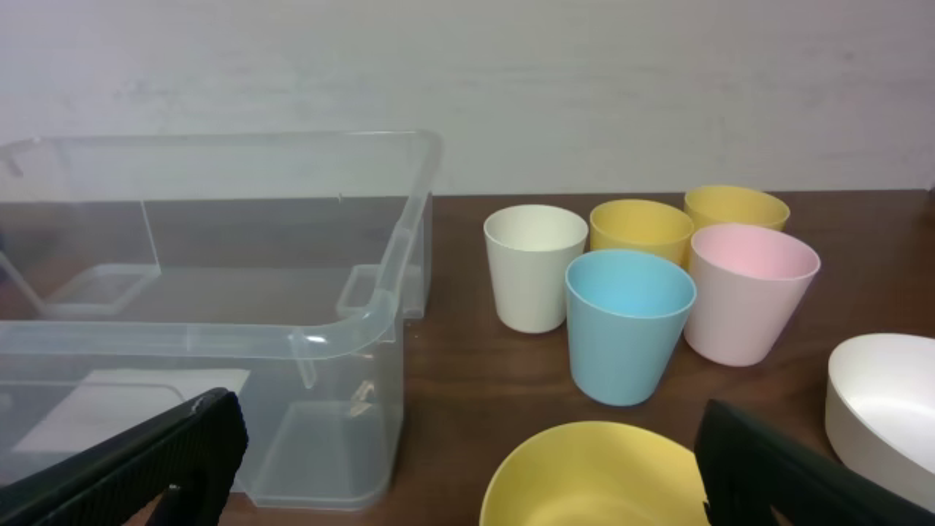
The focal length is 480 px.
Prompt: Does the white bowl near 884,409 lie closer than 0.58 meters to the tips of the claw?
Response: Yes.

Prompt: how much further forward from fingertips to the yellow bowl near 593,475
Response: 10.8 centimeters from the fingertips.

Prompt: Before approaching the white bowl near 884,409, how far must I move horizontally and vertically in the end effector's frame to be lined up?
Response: Aligning the claw with the white bowl near 884,409 in the end effector's frame takes 26.3 centimeters right and 13.6 centimeters down.

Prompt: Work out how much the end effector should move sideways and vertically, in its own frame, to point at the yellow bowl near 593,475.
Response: It's 6.8 centimeters right and 13.5 centimeters down in the gripper's frame.

